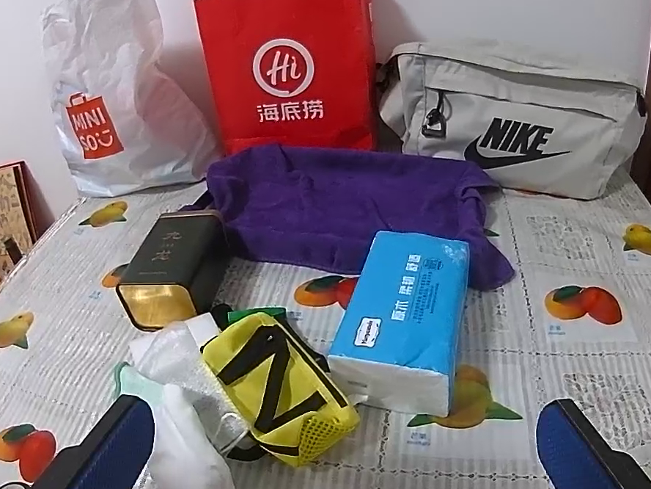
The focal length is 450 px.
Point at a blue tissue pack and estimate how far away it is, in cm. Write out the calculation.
Location: (391, 355)
Opposite edges: (345, 313), (458, 330)
Size in pixels = √((458 - 345)² + (330 - 313)²) = 114 px
Real size ≈ 8.6 cm
Distance = focal length × real size / size in pixels = 450 × 8.6 / 114 = 33.9 cm
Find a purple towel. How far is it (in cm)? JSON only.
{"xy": [298, 206], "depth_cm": 57.1}
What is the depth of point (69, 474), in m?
0.07
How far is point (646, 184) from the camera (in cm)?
69.8
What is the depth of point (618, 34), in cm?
57.8
